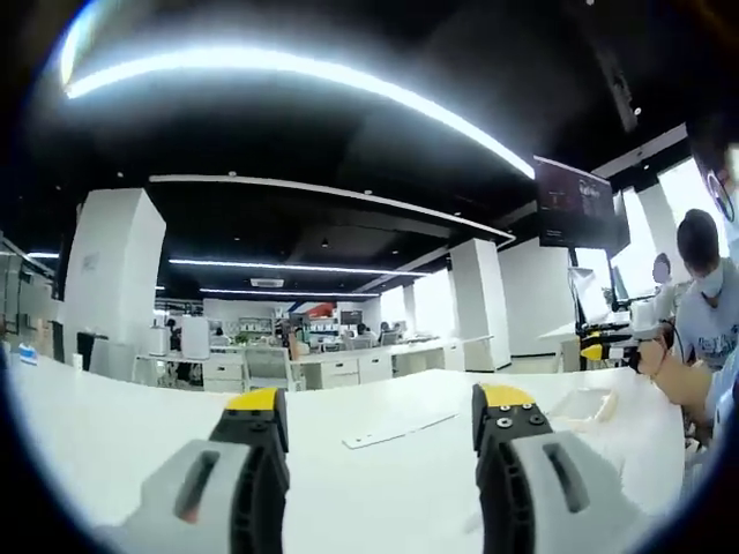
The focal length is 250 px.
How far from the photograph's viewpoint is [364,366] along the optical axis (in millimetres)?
2451

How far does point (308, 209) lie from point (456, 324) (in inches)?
154.72

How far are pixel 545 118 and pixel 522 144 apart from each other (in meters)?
0.511

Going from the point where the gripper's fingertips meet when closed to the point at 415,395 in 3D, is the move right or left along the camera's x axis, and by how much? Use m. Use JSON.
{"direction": "right", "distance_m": 0.146}

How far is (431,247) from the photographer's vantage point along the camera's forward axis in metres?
5.301

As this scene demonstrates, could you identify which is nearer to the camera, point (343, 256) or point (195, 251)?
point (195, 251)

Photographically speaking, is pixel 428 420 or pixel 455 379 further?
pixel 455 379

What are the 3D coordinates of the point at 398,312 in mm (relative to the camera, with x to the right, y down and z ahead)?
(583, 911, 5995)

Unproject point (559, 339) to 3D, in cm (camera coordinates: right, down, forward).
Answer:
(165.1, 57.8, 166.9)

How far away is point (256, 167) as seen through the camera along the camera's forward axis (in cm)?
235.4

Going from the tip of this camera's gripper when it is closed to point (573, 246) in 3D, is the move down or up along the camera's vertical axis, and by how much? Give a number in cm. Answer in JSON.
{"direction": "up", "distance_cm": 16.8}

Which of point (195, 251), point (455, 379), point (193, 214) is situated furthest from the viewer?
point (195, 251)

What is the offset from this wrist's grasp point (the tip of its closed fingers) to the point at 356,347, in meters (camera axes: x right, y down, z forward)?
(-0.362, 1.323, 4.351)

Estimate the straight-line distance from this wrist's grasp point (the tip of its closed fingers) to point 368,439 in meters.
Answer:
0.453

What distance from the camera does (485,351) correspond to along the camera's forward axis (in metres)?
3.912

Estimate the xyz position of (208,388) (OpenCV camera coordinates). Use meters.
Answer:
(-1.523, 1.030, 1.656)

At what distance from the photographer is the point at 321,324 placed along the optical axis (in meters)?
5.330

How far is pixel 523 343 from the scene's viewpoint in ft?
13.816

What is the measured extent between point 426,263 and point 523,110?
4493 millimetres

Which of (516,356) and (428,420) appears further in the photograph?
(516,356)

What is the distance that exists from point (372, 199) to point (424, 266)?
3519 millimetres

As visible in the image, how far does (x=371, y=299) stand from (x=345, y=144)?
162.03 inches

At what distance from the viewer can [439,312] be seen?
5.795 meters

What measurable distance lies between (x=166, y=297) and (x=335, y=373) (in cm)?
543.1

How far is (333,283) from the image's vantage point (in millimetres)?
5858

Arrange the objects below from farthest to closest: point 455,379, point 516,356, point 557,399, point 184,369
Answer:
point 516,356, point 184,369, point 455,379, point 557,399

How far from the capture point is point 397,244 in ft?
16.046
